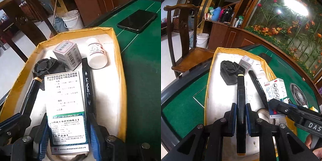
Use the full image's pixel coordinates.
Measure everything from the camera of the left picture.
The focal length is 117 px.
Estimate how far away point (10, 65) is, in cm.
204.4
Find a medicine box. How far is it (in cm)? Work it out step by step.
Position in the image: (66, 110)
Edge pixels: (46, 115), (85, 112)
Size in the image = sqrt((85 - 46)^2 + (115 - 112)^2) = 39 px
Physical size: about 3.4 cm
Depth = focal length * physical size / size in the image = 117 * 3.4 / 39 = 10.2 cm
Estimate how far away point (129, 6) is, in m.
0.335
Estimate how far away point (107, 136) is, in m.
0.076
